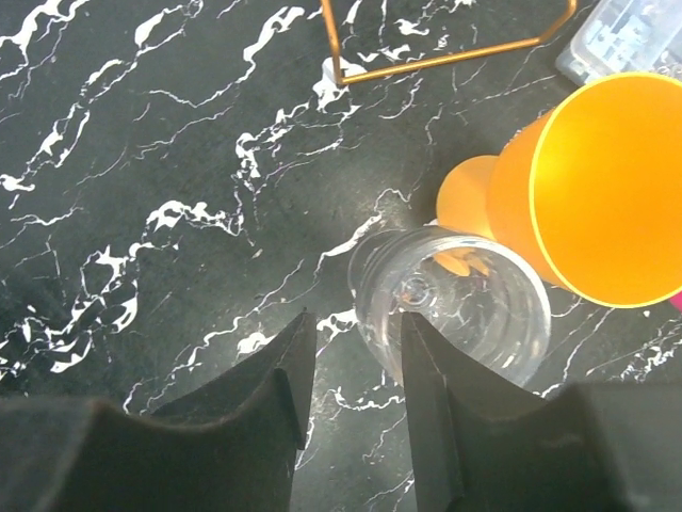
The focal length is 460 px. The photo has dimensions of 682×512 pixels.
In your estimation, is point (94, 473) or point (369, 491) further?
point (369, 491)

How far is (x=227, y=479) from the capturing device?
0.067 metres

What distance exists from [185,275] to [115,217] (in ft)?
0.205

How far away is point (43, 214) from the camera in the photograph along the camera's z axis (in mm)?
326

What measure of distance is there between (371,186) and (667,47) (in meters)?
0.212

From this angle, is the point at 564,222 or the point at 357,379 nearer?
the point at 564,222

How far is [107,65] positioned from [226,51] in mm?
81

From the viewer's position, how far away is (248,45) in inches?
12.60

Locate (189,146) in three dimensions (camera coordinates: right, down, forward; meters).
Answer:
(-0.104, -0.075, 0.324)

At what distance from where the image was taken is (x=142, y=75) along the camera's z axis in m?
0.321

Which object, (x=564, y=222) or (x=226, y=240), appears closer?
(x=564, y=222)

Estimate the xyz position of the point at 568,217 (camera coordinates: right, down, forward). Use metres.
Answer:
(0.119, -0.020, 0.236)

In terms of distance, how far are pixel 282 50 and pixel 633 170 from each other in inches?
9.18

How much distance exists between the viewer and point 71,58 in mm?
320

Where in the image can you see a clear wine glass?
[455,304]

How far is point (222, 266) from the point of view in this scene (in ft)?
1.079

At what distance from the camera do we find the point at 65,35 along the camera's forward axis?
31.9 cm

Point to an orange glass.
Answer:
(626,187)

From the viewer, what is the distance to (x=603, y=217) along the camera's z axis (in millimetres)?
215
